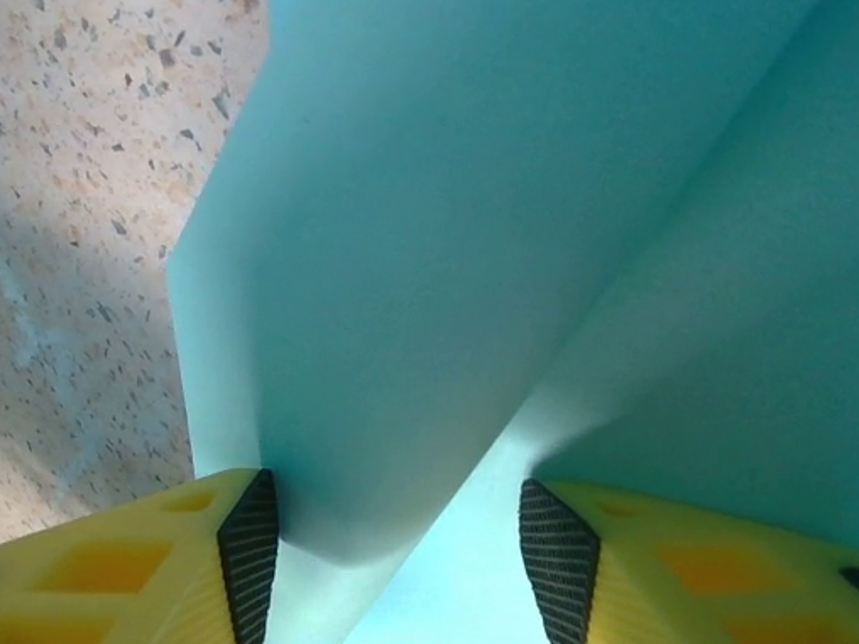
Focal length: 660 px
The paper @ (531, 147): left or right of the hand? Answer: I'm going with right.
